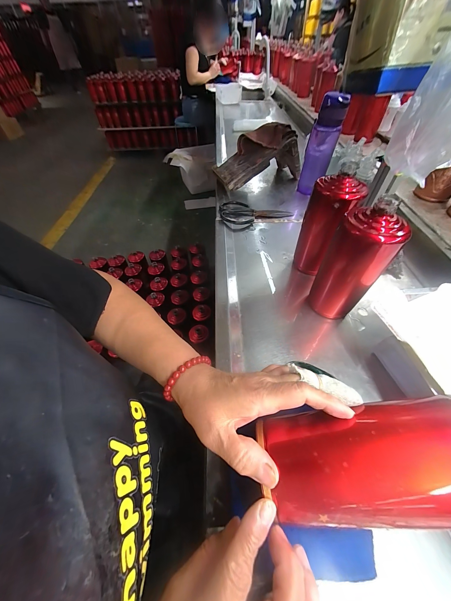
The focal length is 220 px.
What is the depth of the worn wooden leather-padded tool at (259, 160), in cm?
70.2
